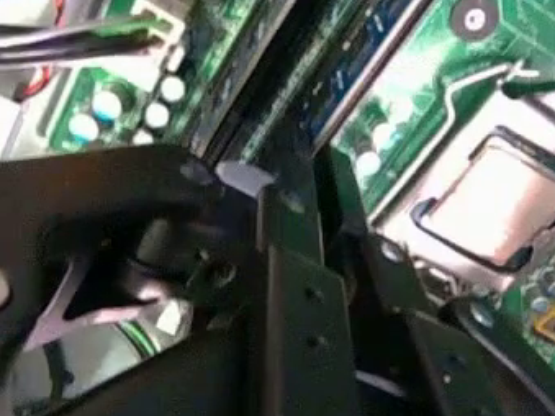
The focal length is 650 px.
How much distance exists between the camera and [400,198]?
0.186m

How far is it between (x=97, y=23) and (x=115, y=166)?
40mm

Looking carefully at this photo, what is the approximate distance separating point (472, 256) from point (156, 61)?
0.109m

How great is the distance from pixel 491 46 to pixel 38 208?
0.123m

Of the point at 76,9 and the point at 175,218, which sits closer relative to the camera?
the point at 175,218

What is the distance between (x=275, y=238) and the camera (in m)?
0.115

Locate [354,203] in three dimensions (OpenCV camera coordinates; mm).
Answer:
(17, -1, 144)

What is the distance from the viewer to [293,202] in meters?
0.128

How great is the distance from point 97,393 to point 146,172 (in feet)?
0.149

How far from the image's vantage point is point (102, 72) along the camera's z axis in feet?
0.566

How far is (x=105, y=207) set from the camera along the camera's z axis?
0.097 meters

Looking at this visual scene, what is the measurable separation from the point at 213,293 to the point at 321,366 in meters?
0.036

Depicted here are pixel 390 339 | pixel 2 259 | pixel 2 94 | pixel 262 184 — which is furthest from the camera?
pixel 2 94

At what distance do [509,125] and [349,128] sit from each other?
0.042 metres

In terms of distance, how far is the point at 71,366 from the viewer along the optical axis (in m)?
0.246

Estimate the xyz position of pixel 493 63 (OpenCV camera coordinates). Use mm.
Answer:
(55, -37, 168)

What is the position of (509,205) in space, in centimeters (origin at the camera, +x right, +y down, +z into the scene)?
(6.5, -0.1, 18.4)

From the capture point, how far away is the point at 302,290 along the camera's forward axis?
0.312 ft

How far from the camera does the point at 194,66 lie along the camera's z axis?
0.165 meters

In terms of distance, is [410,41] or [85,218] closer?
[85,218]

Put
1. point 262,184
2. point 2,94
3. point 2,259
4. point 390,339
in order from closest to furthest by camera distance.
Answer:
point 2,259, point 390,339, point 262,184, point 2,94

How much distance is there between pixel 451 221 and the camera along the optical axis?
18.8 cm

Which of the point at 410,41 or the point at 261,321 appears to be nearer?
the point at 261,321
